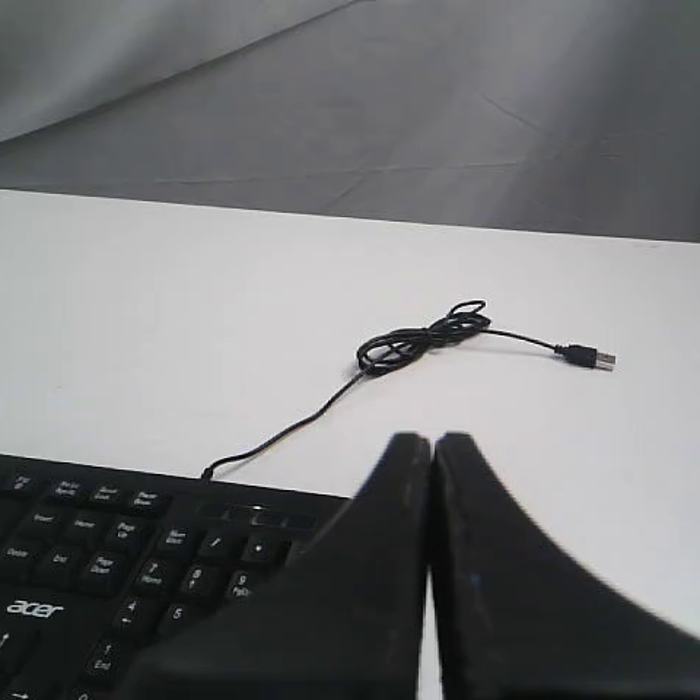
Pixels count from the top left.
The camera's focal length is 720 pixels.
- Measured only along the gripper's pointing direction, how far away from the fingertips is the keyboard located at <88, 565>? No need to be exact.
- 0.15 metres
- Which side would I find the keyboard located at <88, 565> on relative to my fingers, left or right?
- left
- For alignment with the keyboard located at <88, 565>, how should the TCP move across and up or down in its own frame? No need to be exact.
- left by 0.14 metres; down by 0.13 metres
